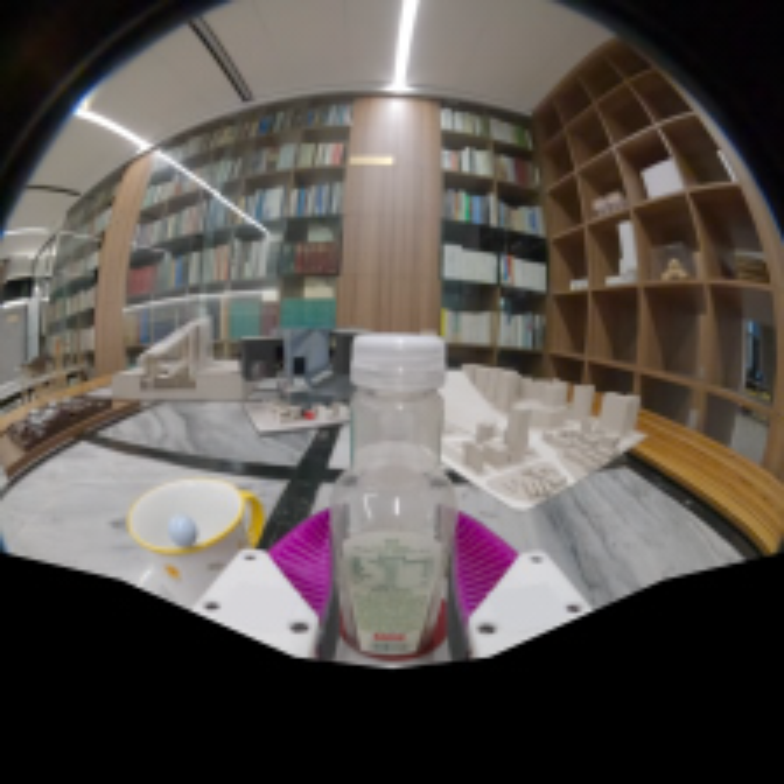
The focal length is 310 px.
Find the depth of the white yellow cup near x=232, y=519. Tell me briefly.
It's 16.9 centimeters away.
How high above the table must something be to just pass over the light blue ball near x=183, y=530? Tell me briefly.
It reaches 11.3 centimeters.
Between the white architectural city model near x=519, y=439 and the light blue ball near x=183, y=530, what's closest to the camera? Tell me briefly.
The closer one is the light blue ball.
